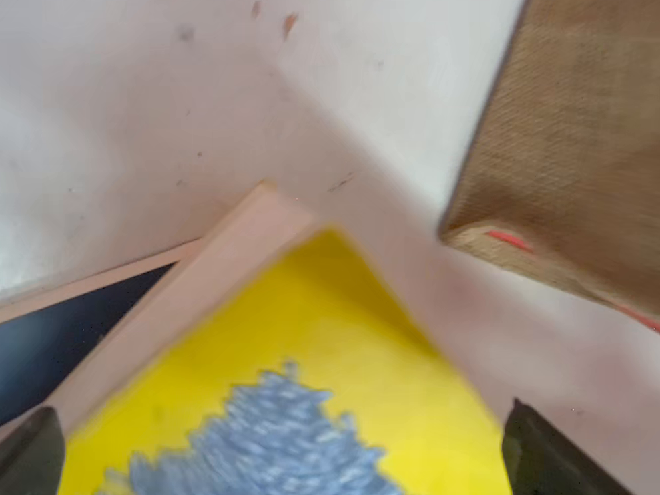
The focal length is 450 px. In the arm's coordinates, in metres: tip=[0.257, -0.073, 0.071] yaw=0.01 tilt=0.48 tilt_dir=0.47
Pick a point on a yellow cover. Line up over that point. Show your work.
Yellow cover: pixel (225, 417)
Spot straight below the gripper: (252, 387)
Error right in the picture ≈ -0.006 m
Error up in the picture ≈ -0.008 m
Picture right, in the arm's axes = (cos(yaw), sin(yaw)) = (cos(0.01), sin(0.01)) = (1.000, 0.010)
Picture up, in the arm's axes = (-sin(yaw), cos(yaw)) = (-0.010, 1.000)
Move = error right · picture right + error up · picture up = -0.006 · (1.000, 0.010) + (-0.008) · (-0.010, 1.000) = (-0.006, -0.008) m
Goal = tip + move = (0.257, -0.073) + (-0.006, -0.008) = (0.251, -0.081) m
Distance to move = √((-0.006)² + (-0.008)²) = 0.010 m
Already lined up (within 0.02 m)? 0.010 < 0.02, so yes
